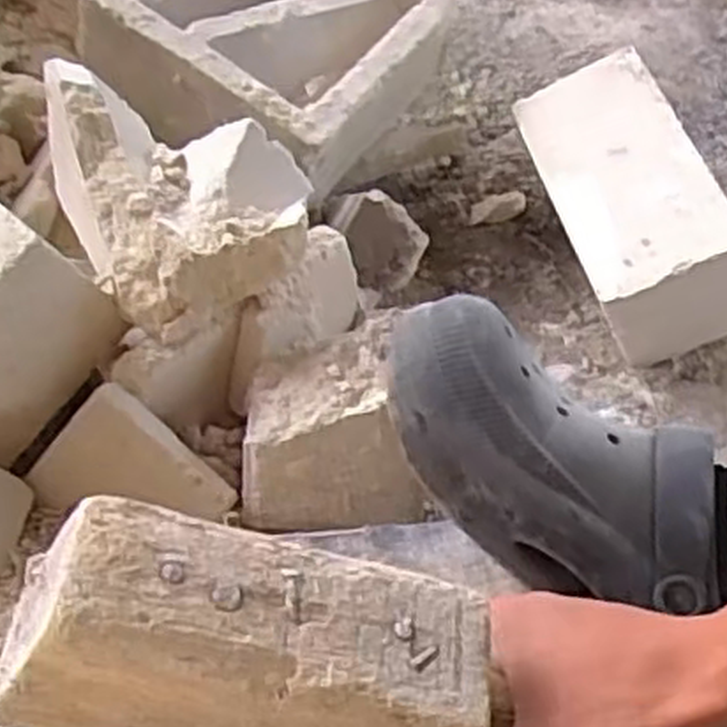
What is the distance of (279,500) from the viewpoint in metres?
0.55

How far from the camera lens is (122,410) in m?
0.55

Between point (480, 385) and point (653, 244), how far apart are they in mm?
251

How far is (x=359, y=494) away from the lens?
21.80 inches

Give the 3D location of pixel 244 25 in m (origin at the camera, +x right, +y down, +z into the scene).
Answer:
(-0.082, -0.231, 0.680)

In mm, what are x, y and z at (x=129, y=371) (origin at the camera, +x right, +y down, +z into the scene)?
(-132, 4, 560)

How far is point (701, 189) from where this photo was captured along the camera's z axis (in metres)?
0.65

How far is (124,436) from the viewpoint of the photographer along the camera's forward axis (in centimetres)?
53.7

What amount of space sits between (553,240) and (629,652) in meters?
0.48

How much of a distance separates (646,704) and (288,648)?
0.409 feet

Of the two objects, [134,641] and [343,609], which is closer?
[134,641]

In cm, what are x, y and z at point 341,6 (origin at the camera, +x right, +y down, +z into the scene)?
(-1.6, -26.0, 72.1)

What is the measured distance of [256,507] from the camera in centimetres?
55.5

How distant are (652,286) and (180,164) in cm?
30.5

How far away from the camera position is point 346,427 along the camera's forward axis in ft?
1.78

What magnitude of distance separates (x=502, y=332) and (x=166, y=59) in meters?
0.33

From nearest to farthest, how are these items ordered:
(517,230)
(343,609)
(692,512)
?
(343,609) → (692,512) → (517,230)

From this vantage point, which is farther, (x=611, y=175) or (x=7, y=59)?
(x=7, y=59)

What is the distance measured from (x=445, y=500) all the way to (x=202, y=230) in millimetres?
211

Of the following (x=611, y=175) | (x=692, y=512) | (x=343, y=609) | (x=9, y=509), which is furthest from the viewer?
(x=611, y=175)

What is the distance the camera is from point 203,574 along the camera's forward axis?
29.0 centimetres

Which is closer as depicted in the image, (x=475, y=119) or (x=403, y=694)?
(x=403, y=694)

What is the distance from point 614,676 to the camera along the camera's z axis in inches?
13.22
